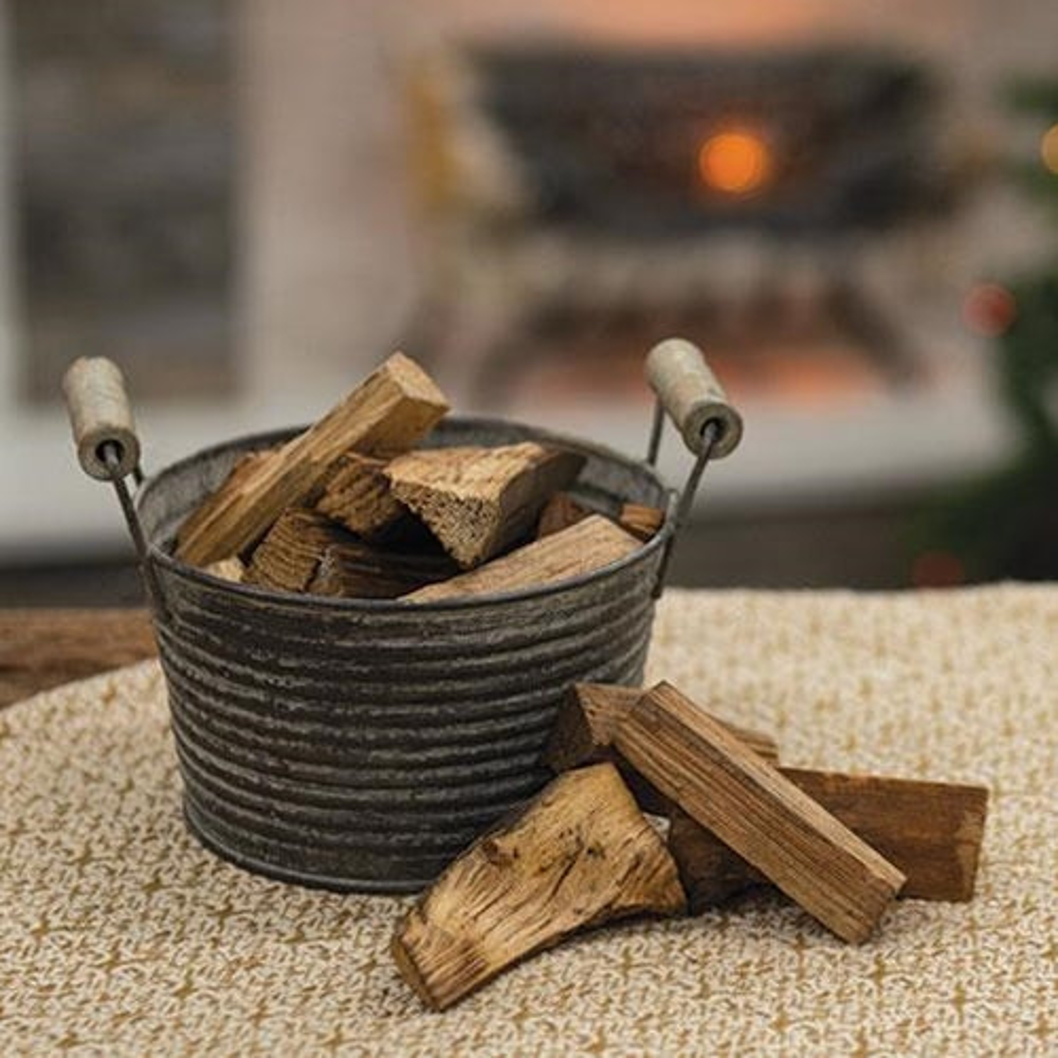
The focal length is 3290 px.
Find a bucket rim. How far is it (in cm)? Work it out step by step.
Position in the image: (411, 606)
Endpoints: (149, 542), (673, 521)
Size in the image = sqrt((673 - 149)^2 + (542 - 521)^2) = 524 px
Real size: about 17.9 cm
Distance from the camera = focal length * real size / size in the image = 3290 * 17.9 / 524 = 112.4 cm
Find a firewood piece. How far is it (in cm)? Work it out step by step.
Position in the image: (872, 815)
Endpoints: (669, 849), (982, 824)
Size in the image = sqrt((982 - 669)^2 + (849 - 824)^2) = 314 px
Real size: about 10.7 cm
Distance from the camera = focal length * real size / size in the image = 3290 * 10.7 / 314 = 112.1 cm
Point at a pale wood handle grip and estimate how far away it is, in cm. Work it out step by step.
Position in the image: (100, 415)
Endpoints: (85, 356), (111, 477)
Size in the image = sqrt((111 - 85)^2 + (477 - 356)^2) = 124 px
Real size: about 4.2 cm
Distance from the camera = focal length * real size / size in the image = 3290 * 4.2 / 124 = 111.4 cm
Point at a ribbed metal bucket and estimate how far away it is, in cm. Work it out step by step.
Position in the image: (381, 690)
Endpoints: (178, 754), (652, 602)
Size in the image = sqrt((652 - 178)^2 + (754 - 602)^2) = 498 px
Real size: about 16.9 cm
Distance from the camera = focal length * real size / size in the image = 3290 * 16.9 / 498 = 111.6 cm
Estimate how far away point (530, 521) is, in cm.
118.1
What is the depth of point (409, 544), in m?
1.159
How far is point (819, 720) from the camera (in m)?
1.292
